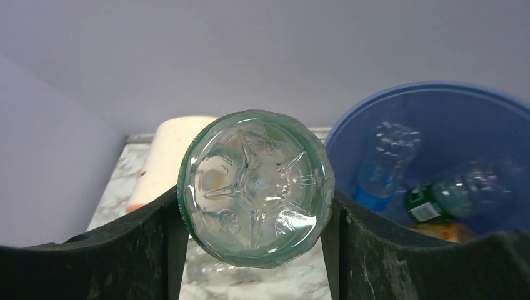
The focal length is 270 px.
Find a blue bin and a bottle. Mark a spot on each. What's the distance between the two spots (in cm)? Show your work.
Blue bin: at (470, 119), depth ≈ 33.1 cm
Bottle: at (394, 140), depth ≈ 35.2 cm
Offset across the image ≈ 8.9 cm
Depth offset = 35.2 - 33.1 = 2.1 cm
Straight-line distance = √(offset across the image² + depth offset²) = √(8.9² + 2.1²) = 9.1 cm
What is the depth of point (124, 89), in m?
0.687
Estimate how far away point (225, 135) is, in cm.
11.0
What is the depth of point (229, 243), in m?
0.102
